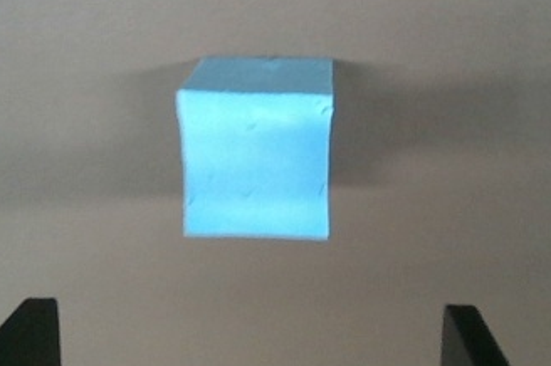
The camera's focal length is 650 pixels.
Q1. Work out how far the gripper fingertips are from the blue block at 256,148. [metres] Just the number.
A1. 0.096

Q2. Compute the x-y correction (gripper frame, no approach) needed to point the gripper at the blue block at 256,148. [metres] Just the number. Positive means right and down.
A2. -0.004, -0.034

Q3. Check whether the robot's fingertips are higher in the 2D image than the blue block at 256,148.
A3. no

